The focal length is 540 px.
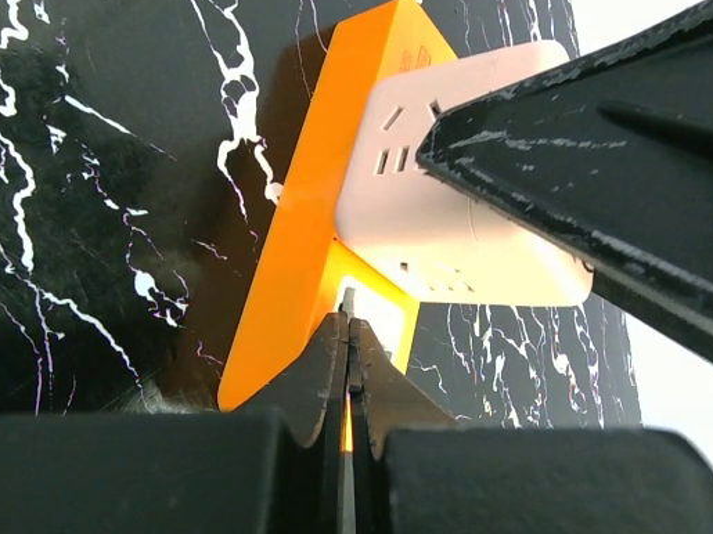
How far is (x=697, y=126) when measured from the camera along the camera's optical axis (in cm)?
7.9

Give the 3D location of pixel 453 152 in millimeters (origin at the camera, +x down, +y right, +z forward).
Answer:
(-22, 19, 106)

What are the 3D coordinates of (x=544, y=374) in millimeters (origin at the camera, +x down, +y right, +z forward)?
(72, 126, 360)

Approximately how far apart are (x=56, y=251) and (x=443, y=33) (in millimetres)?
222

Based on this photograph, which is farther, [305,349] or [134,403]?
[134,403]

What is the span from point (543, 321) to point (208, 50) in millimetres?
282

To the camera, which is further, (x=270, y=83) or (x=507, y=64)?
(x=270, y=83)

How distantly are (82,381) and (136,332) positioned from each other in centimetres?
1.8

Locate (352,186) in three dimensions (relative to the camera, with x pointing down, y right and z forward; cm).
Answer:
(-2.3, -0.1, 15.2)

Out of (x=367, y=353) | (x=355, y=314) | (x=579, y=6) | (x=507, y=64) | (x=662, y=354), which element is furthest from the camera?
(x=662, y=354)

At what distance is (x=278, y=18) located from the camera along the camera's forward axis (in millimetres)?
186

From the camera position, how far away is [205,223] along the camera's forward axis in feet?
0.523

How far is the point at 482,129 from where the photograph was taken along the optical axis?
104 millimetres

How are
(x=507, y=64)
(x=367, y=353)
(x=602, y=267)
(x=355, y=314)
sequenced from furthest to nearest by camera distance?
1. (x=355, y=314)
2. (x=507, y=64)
3. (x=367, y=353)
4. (x=602, y=267)

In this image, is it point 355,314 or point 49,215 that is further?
point 355,314

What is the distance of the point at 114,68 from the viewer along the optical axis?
13.9 cm

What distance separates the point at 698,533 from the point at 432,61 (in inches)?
7.71

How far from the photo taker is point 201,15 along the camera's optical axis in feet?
0.528

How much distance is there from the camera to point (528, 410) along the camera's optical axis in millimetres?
337

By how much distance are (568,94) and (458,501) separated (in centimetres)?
8.3

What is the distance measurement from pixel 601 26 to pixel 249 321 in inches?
18.25

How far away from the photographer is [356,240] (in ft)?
0.495

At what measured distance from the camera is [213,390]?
0.522 ft
